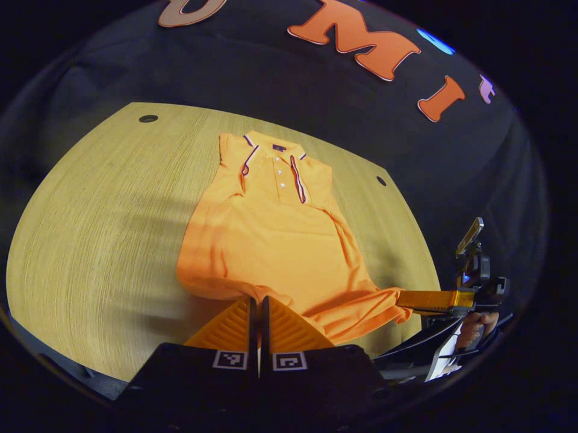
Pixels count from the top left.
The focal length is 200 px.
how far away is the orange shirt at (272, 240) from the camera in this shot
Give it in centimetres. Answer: 31.2
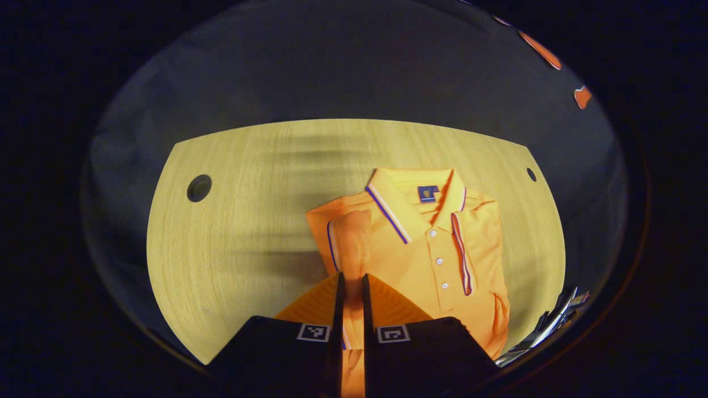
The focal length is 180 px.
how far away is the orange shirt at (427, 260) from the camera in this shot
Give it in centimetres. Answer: 22.6
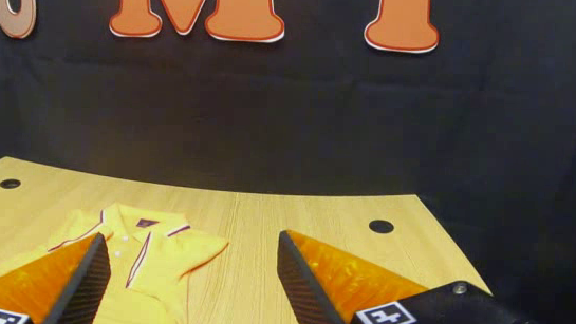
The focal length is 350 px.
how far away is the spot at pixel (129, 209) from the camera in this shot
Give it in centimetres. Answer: 56.9
